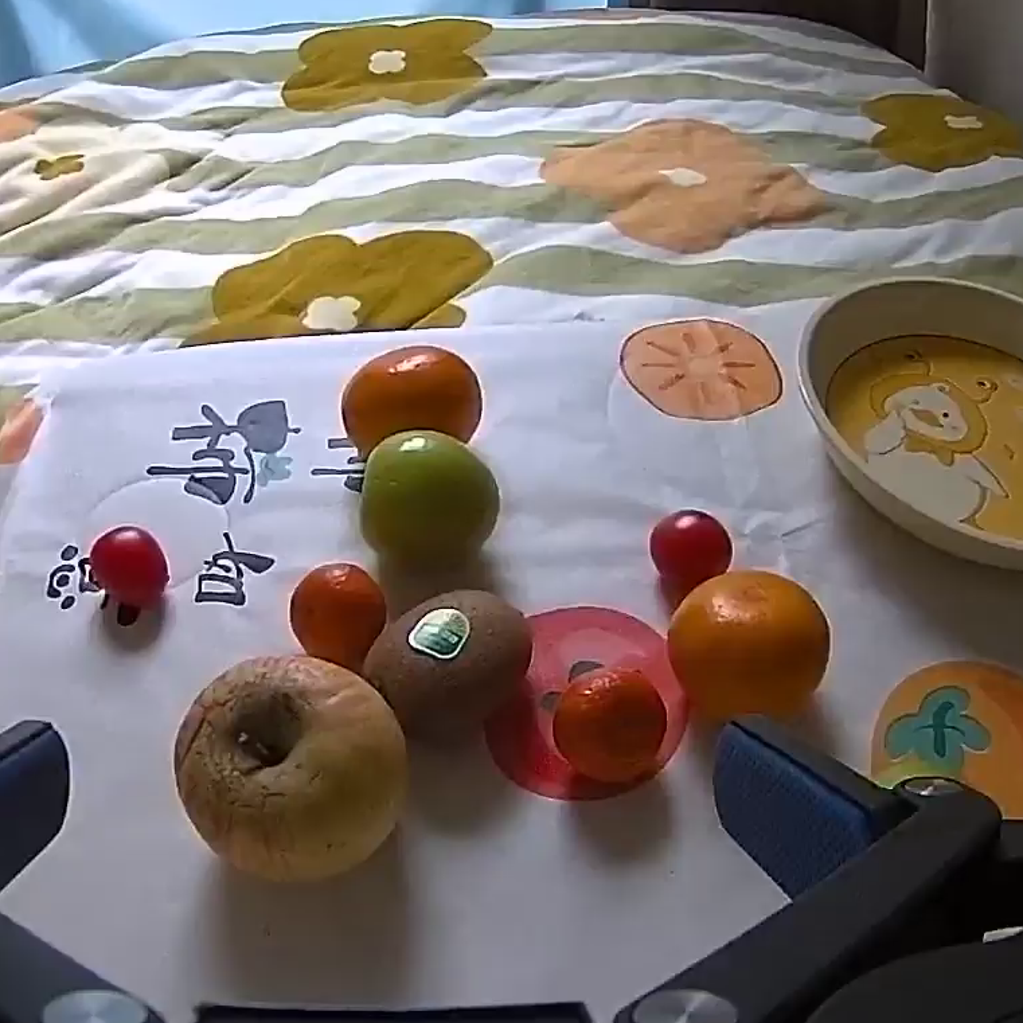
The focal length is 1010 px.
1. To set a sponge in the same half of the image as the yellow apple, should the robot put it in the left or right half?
left
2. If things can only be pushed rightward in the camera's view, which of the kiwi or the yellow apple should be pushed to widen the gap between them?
the kiwi
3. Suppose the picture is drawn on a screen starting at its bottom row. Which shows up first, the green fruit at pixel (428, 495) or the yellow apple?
the yellow apple
